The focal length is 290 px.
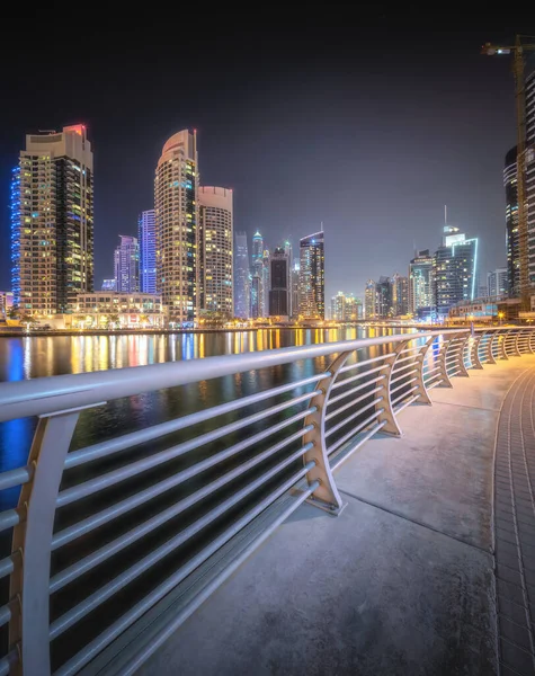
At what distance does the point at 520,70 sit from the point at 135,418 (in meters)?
89.5

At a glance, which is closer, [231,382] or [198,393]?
[198,393]

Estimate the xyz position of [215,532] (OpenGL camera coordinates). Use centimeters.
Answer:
(-65, -244, -369)

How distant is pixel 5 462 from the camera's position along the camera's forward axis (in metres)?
6.07

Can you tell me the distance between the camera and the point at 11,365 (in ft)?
80.0

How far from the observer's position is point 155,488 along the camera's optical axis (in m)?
1.09

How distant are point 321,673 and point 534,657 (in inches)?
34.3

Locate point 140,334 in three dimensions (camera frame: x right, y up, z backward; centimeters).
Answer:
(-3394, 105, -7844)

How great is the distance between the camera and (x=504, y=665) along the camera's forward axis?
116cm

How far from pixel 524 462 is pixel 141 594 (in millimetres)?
3676

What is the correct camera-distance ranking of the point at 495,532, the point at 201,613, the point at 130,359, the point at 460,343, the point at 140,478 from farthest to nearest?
the point at 130,359 → the point at 460,343 → the point at 140,478 → the point at 495,532 → the point at 201,613

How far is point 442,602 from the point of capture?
4.62 feet

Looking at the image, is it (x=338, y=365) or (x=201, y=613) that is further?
(x=338, y=365)

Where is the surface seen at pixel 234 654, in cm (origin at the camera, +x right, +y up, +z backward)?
(-13, -128, -119)

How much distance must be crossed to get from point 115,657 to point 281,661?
629 mm

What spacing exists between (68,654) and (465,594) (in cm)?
264

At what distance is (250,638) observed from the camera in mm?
1246

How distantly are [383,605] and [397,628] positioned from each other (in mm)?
97

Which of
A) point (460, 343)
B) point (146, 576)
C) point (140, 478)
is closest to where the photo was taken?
point (146, 576)

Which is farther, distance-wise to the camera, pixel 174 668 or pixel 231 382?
pixel 231 382

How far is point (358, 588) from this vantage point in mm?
1472

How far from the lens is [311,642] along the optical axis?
1.23 m

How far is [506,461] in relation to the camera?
2709 mm
